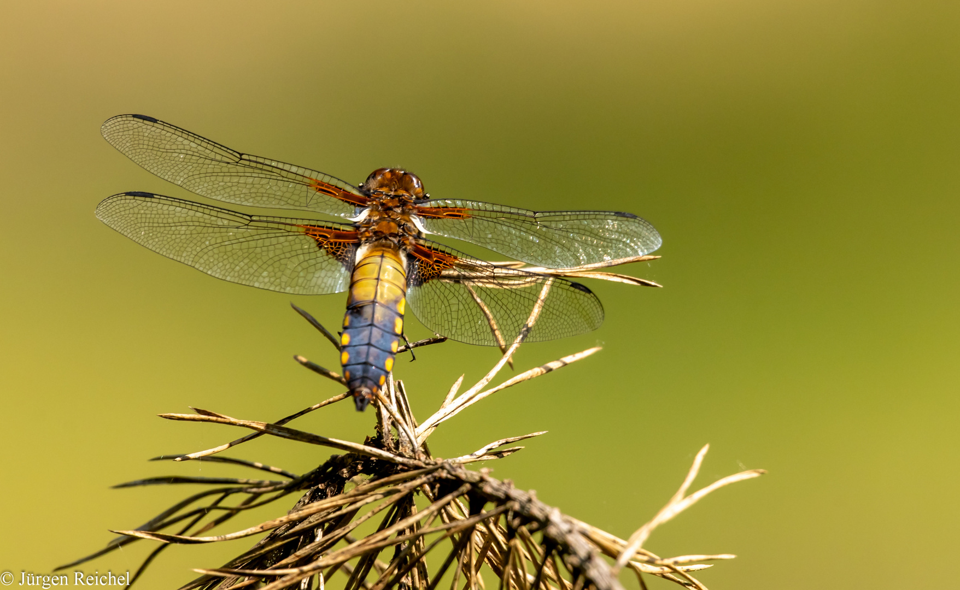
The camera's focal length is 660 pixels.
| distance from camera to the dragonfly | 87 mm. |
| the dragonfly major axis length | 68 mm. |
